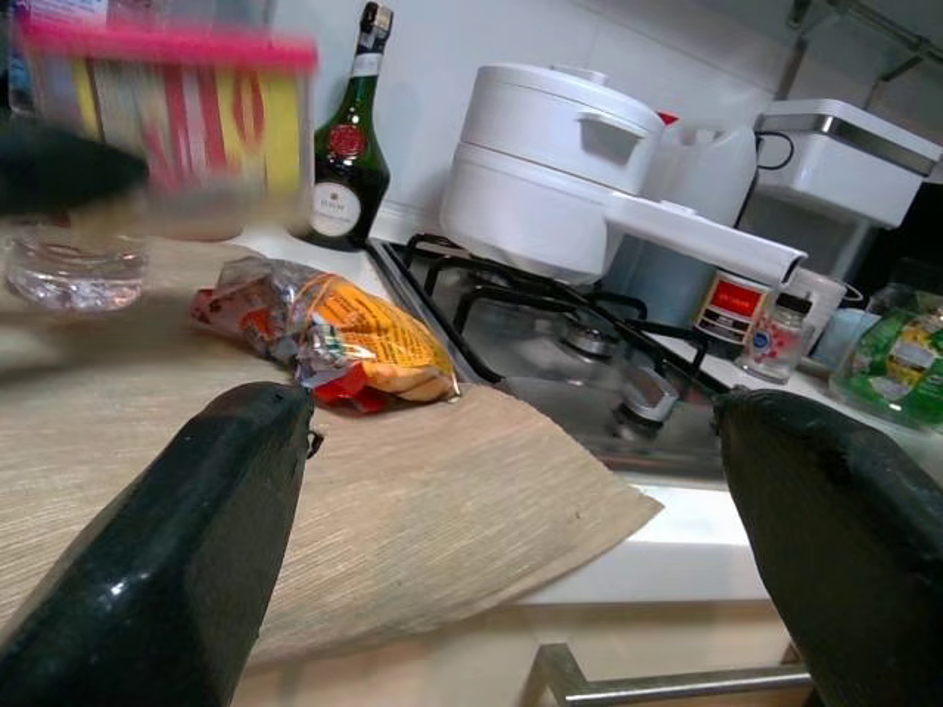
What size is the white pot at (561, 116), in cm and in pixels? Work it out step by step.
True size ≈ 17.9 cm
Edge pixels: (474, 90), (655, 146)
Apparent size = √((655 - 474)² + (146 - 90)²) = 189 px
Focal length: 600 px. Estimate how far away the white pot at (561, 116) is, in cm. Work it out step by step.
Depth = focal length × true size / apparent size = 600 × 17.9 / 189 = 56.8 cm
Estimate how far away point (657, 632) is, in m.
0.308
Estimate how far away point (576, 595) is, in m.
0.253
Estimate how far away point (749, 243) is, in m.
0.484
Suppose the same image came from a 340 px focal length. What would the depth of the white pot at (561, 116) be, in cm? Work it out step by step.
Depth = focal length × true size / apparent size = 340 × 17.9 / 189 = 32.2 cm
